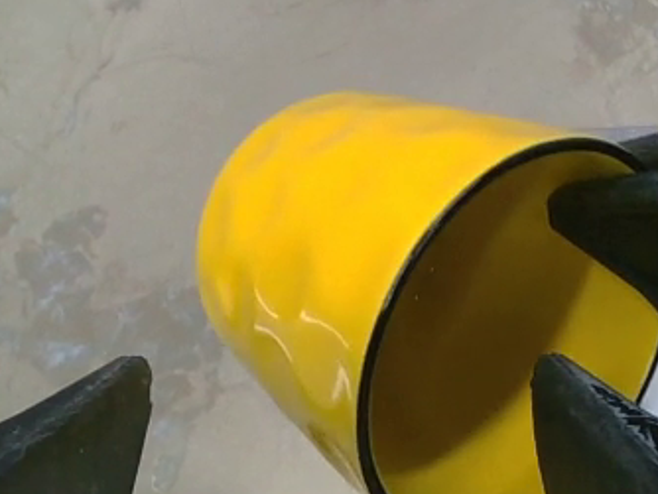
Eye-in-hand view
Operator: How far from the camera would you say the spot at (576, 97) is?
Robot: 50.5 cm
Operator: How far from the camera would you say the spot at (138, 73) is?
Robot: 50.2 cm
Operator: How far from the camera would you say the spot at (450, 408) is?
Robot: 19.3 cm
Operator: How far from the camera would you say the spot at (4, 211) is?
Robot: 46.5 cm
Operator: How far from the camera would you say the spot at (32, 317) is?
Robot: 44.3 cm
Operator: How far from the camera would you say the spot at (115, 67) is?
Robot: 50.3 cm
